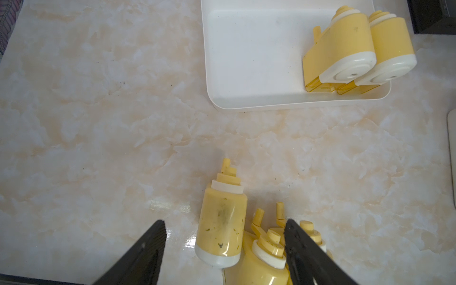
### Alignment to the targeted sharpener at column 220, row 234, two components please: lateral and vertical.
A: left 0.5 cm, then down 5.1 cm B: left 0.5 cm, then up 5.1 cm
A

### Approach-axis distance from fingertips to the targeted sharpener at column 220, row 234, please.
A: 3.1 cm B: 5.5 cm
A

